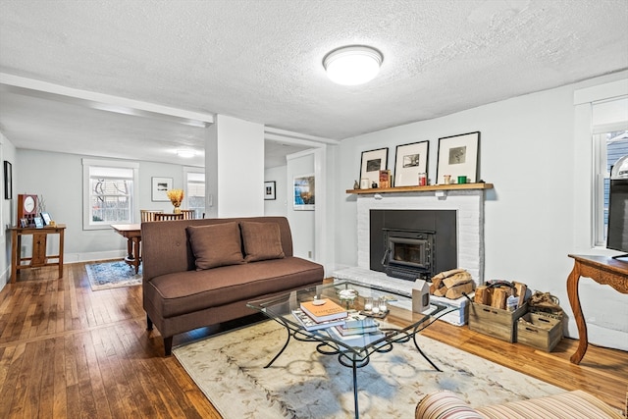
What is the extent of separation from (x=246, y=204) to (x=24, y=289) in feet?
10.8

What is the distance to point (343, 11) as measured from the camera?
1.67 meters

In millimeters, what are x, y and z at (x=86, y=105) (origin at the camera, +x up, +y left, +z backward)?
(1001, 2186, -2969)

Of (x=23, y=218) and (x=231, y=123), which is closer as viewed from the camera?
(x=231, y=123)

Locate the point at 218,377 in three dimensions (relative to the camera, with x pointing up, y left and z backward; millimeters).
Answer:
(-1112, 634, -2045)

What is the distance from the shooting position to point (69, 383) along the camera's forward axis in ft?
6.56

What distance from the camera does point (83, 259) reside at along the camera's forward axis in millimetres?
6301

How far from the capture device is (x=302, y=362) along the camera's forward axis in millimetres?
2230

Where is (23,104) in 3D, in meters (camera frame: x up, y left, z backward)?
(1.11, 3.08, -3.27)

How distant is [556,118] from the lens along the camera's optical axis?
110 inches

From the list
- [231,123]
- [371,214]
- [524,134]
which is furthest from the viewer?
[371,214]

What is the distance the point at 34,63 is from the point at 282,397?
292 cm

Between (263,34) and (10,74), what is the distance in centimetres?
217

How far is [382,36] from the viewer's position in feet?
6.32

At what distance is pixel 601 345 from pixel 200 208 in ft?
25.2

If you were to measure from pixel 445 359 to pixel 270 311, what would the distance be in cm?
137

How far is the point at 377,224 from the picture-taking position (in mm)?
4324

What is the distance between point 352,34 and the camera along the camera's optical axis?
1898 millimetres

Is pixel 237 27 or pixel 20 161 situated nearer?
pixel 237 27

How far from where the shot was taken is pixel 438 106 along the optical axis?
3322 mm

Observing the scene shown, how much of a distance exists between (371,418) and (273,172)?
6.63 m

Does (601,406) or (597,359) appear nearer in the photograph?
(601,406)

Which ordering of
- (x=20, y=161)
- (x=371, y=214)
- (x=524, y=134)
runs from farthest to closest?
(x=20, y=161), (x=371, y=214), (x=524, y=134)
